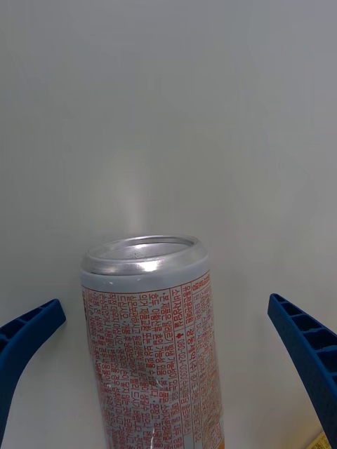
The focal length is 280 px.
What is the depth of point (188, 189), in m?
0.141
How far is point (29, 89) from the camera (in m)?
0.124
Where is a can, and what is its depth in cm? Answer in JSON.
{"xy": [150, 321], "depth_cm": 9.2}
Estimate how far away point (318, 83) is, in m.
0.146
